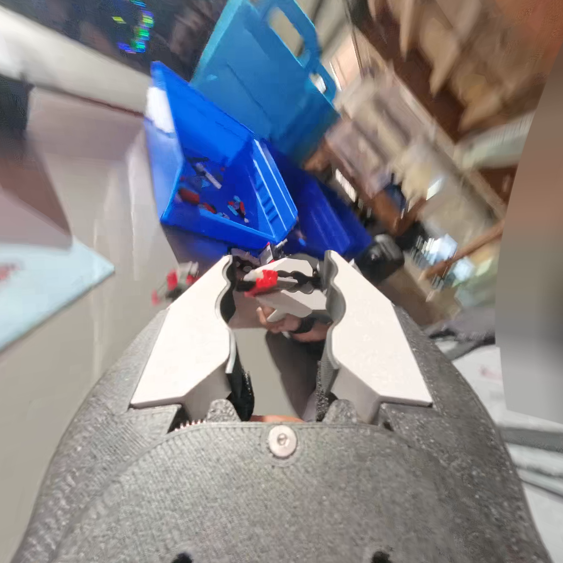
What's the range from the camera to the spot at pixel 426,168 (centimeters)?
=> around 492.9 centimeters
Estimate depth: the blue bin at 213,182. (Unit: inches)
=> around 19.3 inches
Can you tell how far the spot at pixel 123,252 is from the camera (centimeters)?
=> around 27.5 centimeters
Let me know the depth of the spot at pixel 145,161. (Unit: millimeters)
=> around 395 millimeters
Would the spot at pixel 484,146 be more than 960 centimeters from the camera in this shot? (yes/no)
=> no
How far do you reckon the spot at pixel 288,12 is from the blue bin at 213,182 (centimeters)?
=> around 39.3 centimeters
